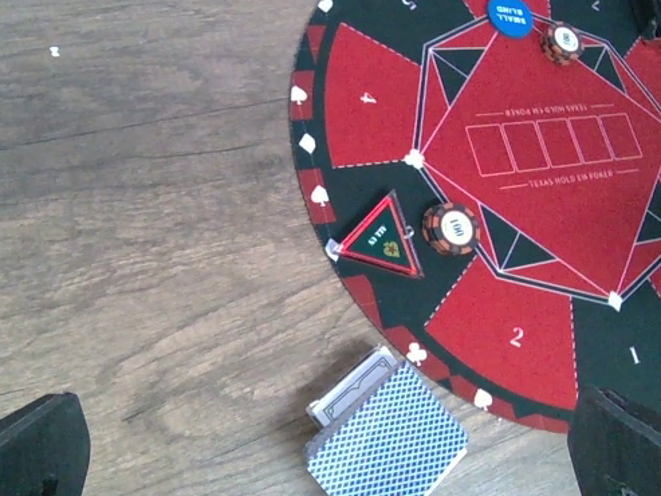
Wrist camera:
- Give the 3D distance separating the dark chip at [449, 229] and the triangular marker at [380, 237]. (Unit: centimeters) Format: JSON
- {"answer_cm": 5.4}
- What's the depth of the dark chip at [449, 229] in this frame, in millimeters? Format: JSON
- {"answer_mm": 395}
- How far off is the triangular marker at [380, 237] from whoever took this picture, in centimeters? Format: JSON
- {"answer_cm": 38.8}
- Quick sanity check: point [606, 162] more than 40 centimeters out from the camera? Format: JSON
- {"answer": true}
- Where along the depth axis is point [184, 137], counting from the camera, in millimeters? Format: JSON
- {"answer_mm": 372}
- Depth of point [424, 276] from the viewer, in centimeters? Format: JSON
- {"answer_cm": 39.4}
